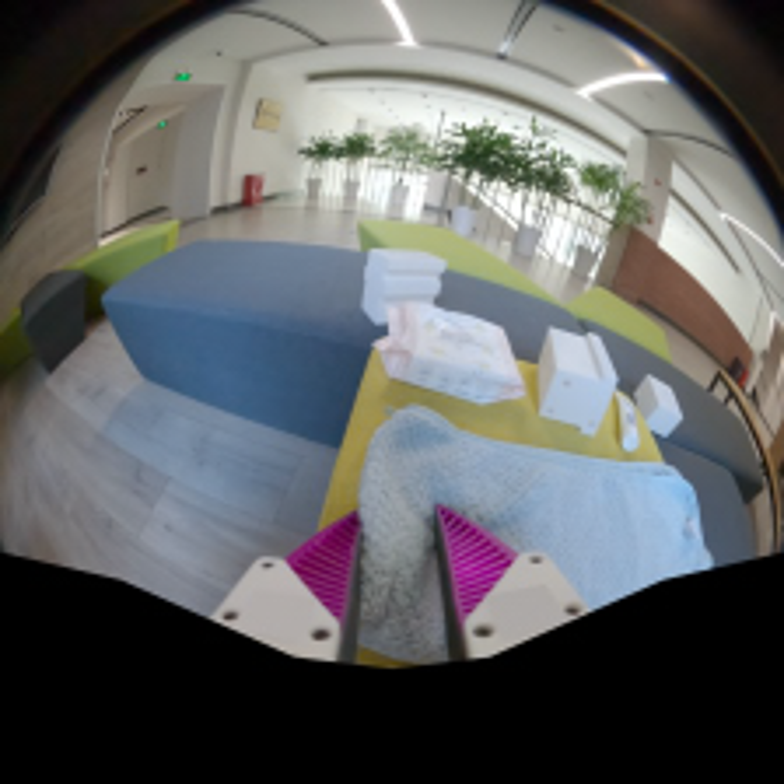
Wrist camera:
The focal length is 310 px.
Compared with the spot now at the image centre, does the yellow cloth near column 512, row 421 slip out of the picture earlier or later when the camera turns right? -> later
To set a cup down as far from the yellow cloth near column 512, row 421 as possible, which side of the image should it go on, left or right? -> left
